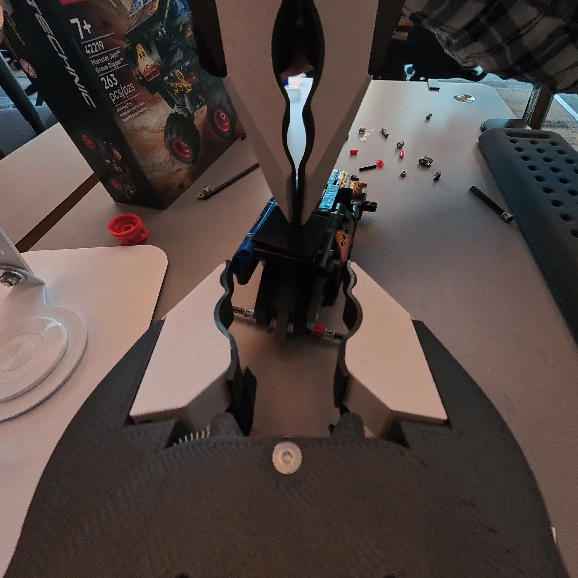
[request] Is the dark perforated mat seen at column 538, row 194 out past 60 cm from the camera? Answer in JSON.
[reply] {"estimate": false}
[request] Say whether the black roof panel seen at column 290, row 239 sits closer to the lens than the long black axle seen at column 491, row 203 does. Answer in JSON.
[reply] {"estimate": true}
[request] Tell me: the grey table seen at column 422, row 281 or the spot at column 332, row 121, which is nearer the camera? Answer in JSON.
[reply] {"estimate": "spot at column 332, row 121"}
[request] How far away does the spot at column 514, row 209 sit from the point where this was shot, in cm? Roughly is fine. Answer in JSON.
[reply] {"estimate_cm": 26}
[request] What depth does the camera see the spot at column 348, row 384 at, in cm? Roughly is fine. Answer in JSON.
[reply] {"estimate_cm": 7}
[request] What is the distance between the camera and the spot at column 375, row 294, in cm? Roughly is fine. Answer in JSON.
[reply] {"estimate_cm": 10}
